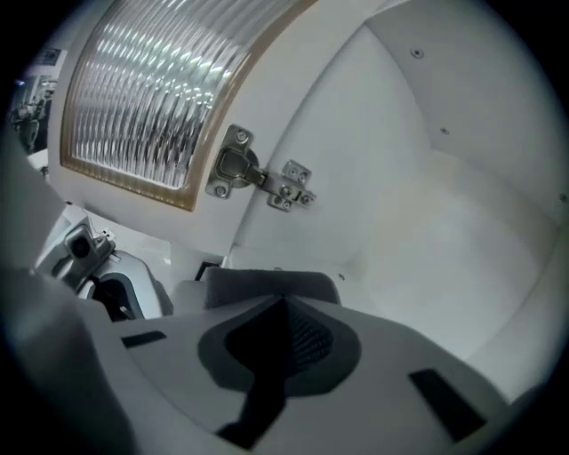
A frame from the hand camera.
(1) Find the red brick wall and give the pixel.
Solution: I'd need a view that shows the red brick wall, and this one doesn't.
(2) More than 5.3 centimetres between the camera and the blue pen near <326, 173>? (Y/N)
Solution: I can't find the blue pen in this picture.
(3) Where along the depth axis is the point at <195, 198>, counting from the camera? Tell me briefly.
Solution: The camera depth at the point at <195, 198> is 10.6 centimetres.
